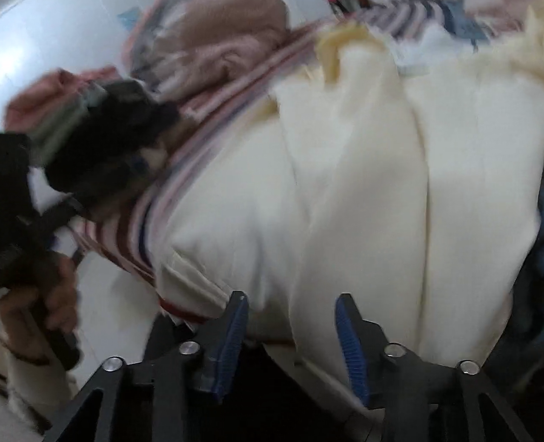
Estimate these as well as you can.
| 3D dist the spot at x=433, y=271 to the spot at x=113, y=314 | 139.7 cm. |
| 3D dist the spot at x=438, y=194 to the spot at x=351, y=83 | 15.3 cm. |
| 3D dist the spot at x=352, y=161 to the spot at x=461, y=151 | 7.3 cm. |
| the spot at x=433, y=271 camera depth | 11.0 cm. |
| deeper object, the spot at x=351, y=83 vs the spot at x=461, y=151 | The spot at x=351, y=83. |
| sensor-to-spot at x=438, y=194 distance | 12.2 cm. |
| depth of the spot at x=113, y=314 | 109.3 cm. |
